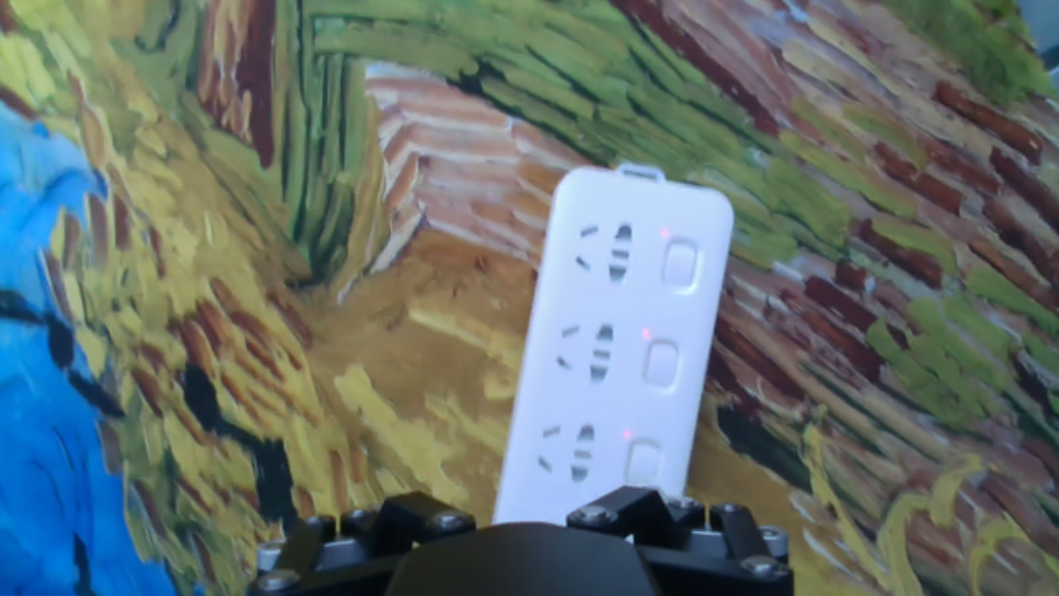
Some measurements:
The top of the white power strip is 0.03 metres above the table.
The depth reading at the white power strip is 0.30 metres.
